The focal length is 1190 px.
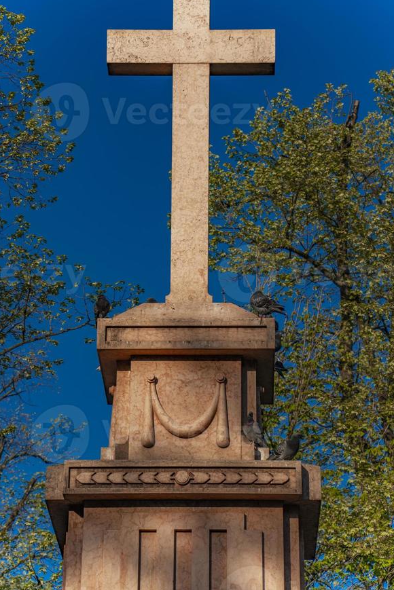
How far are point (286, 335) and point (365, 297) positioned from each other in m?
2.12

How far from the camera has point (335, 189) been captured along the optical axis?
25456 millimetres

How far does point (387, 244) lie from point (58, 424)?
7.82m

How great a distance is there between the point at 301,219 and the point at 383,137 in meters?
2.52

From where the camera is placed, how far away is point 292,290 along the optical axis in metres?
24.1

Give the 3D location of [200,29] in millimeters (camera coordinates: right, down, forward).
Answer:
(35, -2515, 11281)

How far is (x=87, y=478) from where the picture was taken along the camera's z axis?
9.27m

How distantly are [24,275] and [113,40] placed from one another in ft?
33.4

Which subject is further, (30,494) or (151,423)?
(30,494)

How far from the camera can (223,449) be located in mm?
9593

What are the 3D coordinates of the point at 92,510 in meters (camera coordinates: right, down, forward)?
(-0.82, 1.70, 9.38)

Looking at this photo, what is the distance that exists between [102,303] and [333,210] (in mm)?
15551

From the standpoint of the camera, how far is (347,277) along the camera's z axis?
24.9 m

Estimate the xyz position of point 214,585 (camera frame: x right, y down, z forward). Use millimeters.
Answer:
(132, 2211, 9102)

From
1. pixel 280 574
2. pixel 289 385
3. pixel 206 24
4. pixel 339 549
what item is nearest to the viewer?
pixel 280 574

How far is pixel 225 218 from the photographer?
83.4 feet

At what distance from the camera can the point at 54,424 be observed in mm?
21786

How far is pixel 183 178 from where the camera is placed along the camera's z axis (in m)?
10.7

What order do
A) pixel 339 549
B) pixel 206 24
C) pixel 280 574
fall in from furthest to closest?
pixel 339 549 > pixel 206 24 > pixel 280 574

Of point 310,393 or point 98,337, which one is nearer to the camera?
point 98,337

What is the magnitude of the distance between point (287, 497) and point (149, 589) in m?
1.27

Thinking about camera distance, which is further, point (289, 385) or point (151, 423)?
point (289, 385)

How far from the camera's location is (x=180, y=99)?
36.0 feet
